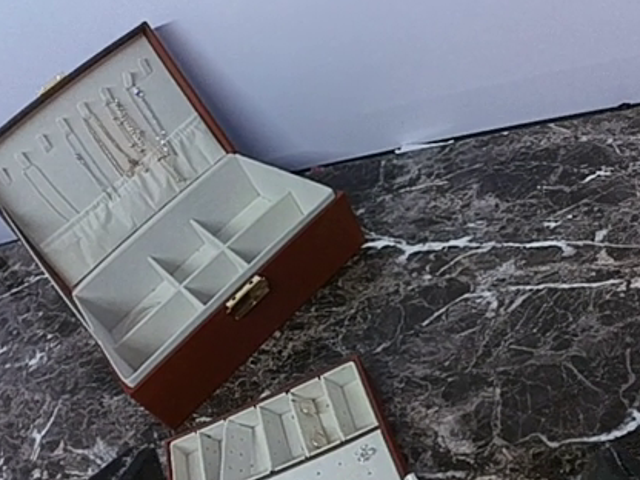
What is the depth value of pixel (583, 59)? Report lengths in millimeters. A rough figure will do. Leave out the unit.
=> 456
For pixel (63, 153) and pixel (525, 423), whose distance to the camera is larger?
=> pixel (63, 153)
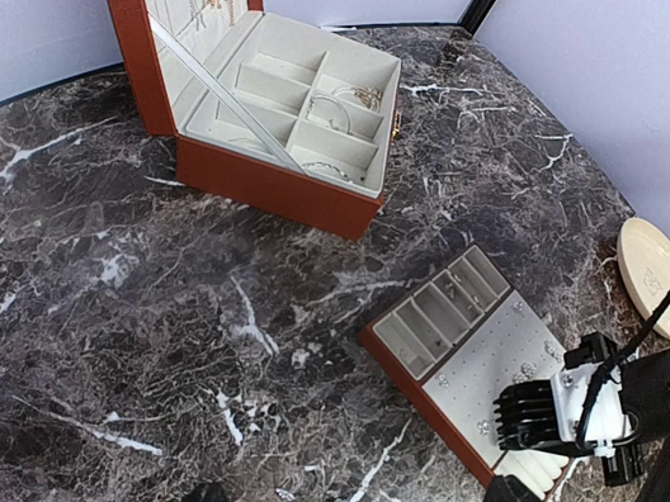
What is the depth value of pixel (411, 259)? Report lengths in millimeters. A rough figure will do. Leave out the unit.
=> 400
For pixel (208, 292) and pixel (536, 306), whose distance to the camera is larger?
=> pixel (536, 306)
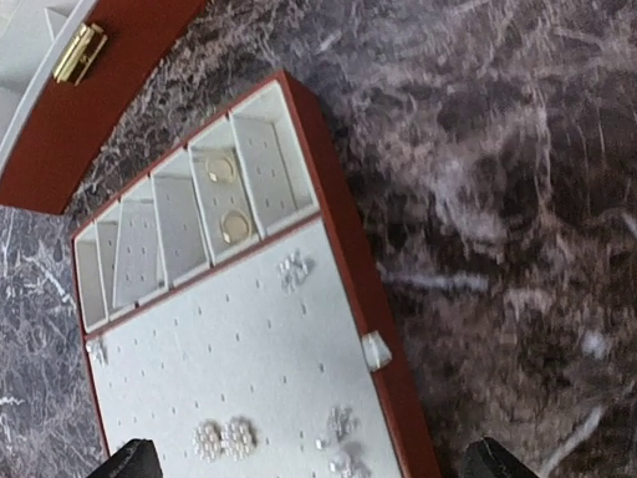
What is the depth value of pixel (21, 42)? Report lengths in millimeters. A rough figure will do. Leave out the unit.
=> 288
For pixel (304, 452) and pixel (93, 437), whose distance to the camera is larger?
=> pixel (93, 437)
